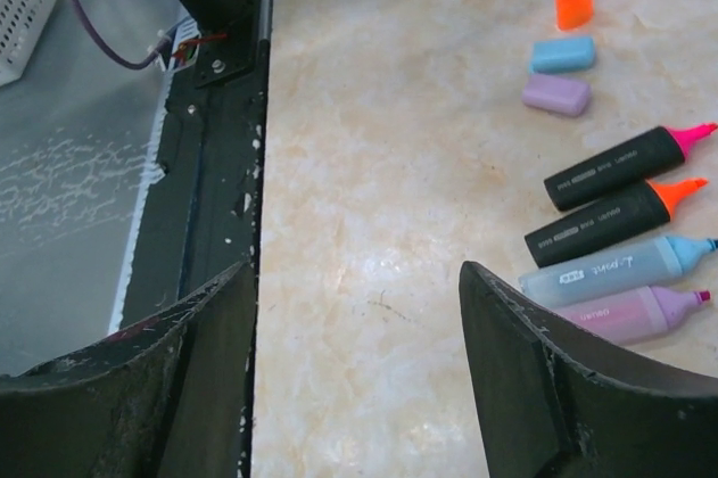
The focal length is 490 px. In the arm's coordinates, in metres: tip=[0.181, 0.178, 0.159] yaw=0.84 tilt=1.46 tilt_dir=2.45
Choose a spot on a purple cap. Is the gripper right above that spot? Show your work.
Purple cap: at (555, 93)
Spot straight below the gripper: (454, 391)
Gap right in the picture ≈ 0.089 m
Gap up in the picture ≈ 0.175 m
Picture right, in the arm's axes = (cos(yaw), sin(yaw)) = (cos(0.84), sin(0.84)) = (0.667, 0.745)
Picture up, in the arm's axes = (-sin(yaw), cos(yaw)) = (-0.745, 0.667)
Move = gap right × picture right + gap up × picture up = 0.089 × (0.667, 0.745) + 0.175 × (-0.745, 0.667) = (-0.071, 0.183) m
New position = tip + move = (0.181, 0.178) + (-0.071, 0.183) = (0.110, 0.361) m
Length of the move = √((-0.071)² + 0.183²) = 0.196 m
Lined up (within 0.02 m)? 0.196 ≥ 0.02, so no
